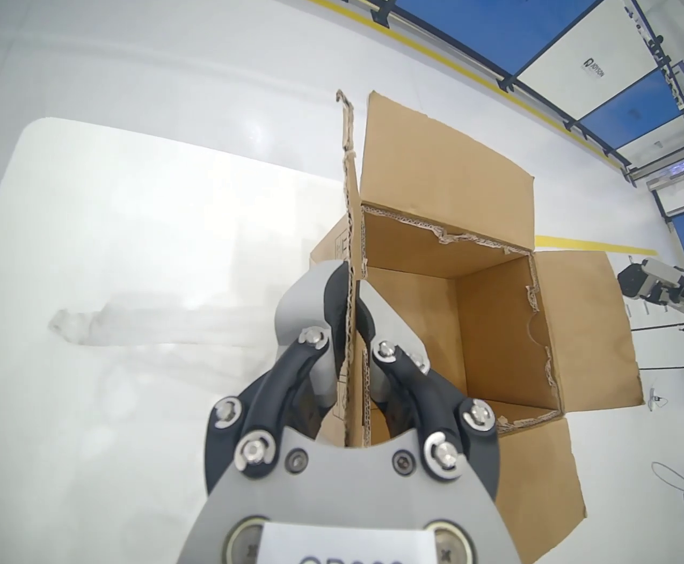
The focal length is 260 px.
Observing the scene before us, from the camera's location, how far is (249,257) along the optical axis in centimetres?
35.9

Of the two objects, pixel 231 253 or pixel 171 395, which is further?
pixel 231 253

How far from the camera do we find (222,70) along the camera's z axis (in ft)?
3.68

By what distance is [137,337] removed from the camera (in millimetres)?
285

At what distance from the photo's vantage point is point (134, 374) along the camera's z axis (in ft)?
0.91

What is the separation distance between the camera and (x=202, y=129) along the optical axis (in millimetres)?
1012

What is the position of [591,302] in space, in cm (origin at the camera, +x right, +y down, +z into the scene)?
(29.0, 2.4, 27.7)

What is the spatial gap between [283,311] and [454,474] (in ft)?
0.26

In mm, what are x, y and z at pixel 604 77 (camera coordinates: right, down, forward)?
(2714, -2127, 2234)

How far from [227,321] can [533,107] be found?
374.0 centimetres

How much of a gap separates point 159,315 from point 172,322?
0.64 inches

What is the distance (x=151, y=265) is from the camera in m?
0.31

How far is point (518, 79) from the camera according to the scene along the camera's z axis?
91.39 inches

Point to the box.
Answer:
(482, 320)

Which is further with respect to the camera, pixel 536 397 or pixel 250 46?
pixel 250 46

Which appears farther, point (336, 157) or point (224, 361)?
point (336, 157)

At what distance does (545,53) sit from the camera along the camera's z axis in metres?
2.05

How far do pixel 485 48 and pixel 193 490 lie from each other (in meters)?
3.15
